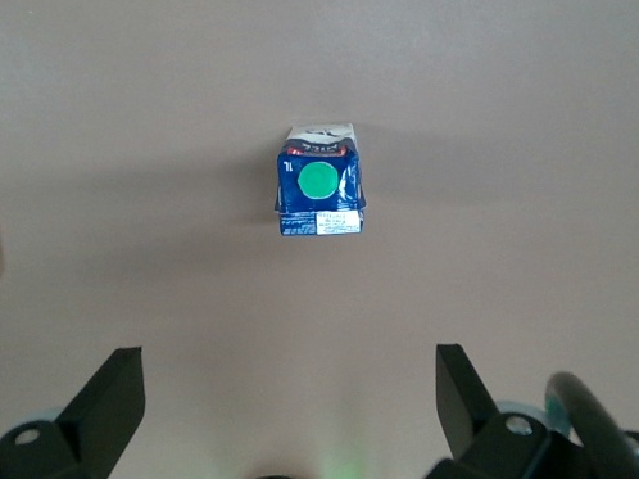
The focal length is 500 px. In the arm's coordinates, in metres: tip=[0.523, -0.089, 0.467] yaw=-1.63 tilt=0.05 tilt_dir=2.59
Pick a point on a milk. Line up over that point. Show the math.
Milk: pixel (320, 182)
Going straight down, the gripper lands at: (314, 192)
Error right in the picture ≈ 0.005 m
Error up in the picture ≈ 0.008 m
Picture right, in the arm's axes = (cos(yaw), sin(yaw)) = (cos(-1.63), sin(-1.63)) = (-0.059, -0.998)
Picture up, in the arm's axes = (-sin(yaw), cos(yaw)) = (0.998, -0.059)
Move = error right × picture right + error up × picture up = 0.005 × (-0.059, -0.998) + 0.008 × (0.998, -0.059) = (0.008, -0.005) m
Target = tip + move = (0.523, -0.089) + (0.008, -0.005) = (0.531, -0.094) m
Length of the move = √(0.008² + (-0.005)²) = 0.009 m
Already lined up (within 0.02 m)? 0.009 < 0.02, so yes
